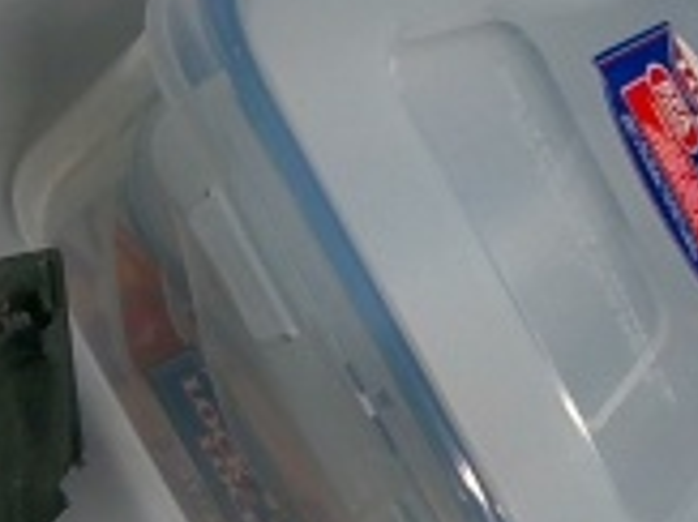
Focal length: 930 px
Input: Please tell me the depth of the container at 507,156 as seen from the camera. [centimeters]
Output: 14.0 centimeters
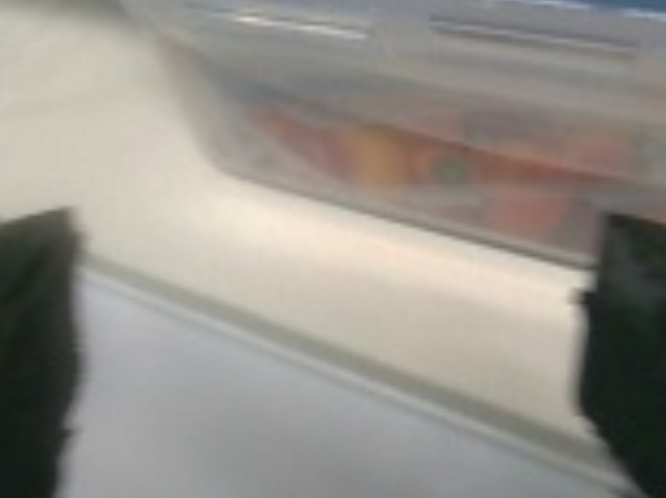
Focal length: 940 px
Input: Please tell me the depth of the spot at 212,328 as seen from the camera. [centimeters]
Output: 21.1 centimeters
